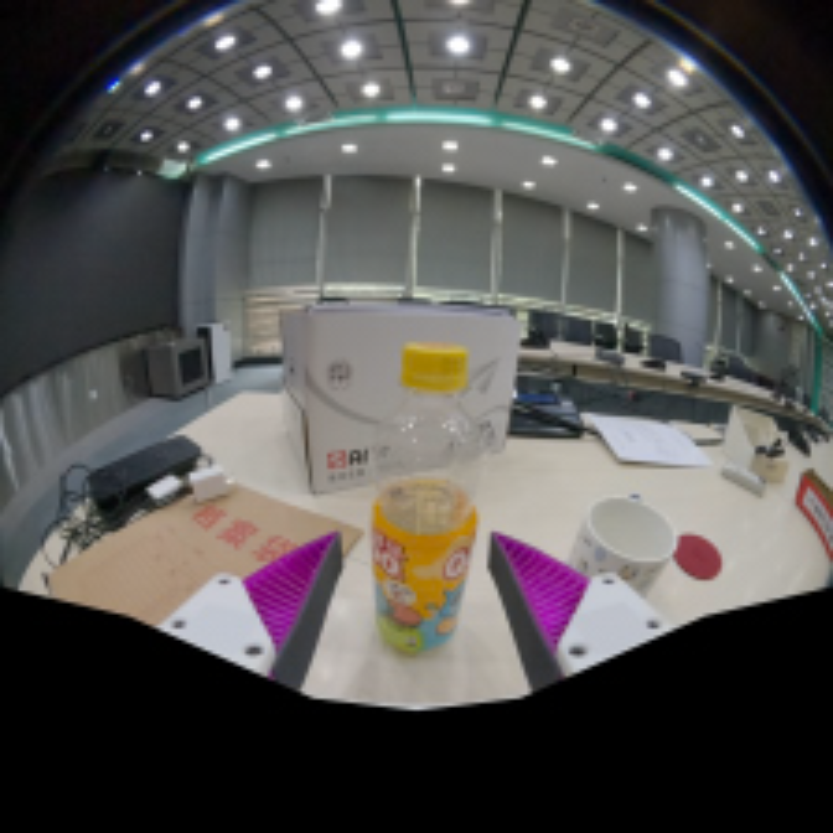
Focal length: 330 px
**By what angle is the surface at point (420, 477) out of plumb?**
6 deg

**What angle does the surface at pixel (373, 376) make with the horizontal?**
87 deg

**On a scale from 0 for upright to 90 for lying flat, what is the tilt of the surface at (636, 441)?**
87 deg

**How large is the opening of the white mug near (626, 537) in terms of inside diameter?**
9 cm

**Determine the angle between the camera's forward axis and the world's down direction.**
70 deg

